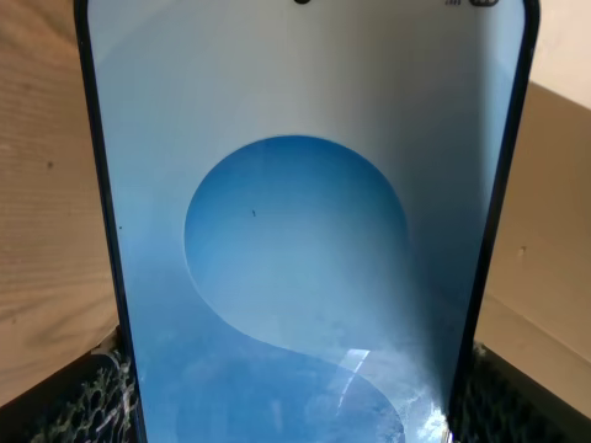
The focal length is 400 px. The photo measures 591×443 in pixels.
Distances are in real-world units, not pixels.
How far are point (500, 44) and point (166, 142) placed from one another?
6.2 cm

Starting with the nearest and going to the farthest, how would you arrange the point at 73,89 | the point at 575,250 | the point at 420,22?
the point at 420,22
the point at 73,89
the point at 575,250

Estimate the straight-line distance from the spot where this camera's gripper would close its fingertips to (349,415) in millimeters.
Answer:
18

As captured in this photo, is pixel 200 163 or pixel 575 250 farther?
pixel 575 250

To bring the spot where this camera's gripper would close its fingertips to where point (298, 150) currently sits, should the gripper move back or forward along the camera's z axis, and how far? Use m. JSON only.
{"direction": "back", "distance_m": 0.019}

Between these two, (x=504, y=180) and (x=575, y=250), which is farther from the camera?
(x=575, y=250)

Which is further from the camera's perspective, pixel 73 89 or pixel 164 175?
pixel 73 89

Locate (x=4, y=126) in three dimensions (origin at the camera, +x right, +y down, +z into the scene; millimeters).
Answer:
(-153, -50, 209)

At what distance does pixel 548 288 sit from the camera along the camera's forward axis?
78.1 centimetres

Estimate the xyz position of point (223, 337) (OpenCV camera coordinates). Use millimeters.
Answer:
(-16, 26, 89)

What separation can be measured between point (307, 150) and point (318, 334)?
0.04 meters

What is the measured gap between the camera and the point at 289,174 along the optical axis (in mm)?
77

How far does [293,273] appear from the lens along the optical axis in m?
0.08

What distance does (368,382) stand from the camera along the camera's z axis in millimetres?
92

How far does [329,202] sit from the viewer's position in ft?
0.26

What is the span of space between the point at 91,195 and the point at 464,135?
280 millimetres

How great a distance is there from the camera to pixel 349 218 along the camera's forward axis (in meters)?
0.08

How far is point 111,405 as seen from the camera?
90mm

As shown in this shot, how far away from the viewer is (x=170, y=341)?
9.0 cm

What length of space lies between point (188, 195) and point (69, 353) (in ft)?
1.27

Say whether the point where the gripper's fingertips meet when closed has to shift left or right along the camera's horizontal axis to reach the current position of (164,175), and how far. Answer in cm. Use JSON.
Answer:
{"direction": "left", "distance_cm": 2.6}

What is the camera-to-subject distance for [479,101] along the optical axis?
7.1 centimetres

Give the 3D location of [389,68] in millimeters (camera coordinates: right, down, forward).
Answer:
(17, -27, 70)

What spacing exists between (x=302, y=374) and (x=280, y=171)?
48 mm

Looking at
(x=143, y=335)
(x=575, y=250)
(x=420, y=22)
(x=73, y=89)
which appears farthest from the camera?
(x=575, y=250)

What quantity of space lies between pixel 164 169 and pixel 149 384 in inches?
2.03

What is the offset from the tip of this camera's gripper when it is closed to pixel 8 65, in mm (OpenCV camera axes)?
(-139, -109, 98)
